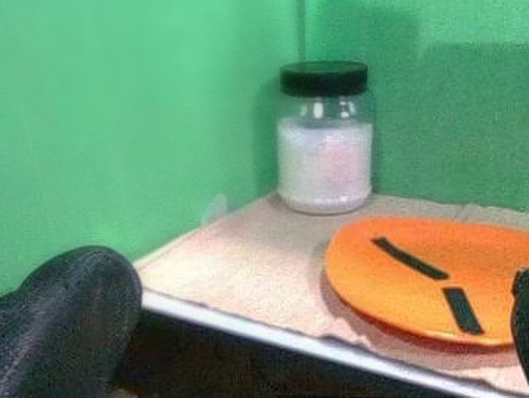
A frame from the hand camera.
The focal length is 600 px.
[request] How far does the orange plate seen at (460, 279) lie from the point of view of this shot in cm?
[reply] approximately 49.3 cm
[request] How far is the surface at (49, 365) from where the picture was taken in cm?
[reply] approximately 7.0 cm
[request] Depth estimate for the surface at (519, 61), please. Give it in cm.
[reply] approximately 59.5 cm
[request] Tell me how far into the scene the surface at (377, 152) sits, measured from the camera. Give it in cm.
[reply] approximately 69.7 cm
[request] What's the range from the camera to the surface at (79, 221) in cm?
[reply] approximately 50.3 cm
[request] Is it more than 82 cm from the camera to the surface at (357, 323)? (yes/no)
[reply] no
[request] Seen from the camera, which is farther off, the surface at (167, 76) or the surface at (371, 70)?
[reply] the surface at (371, 70)
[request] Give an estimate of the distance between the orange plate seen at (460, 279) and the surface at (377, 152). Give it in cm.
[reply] approximately 23.9 cm
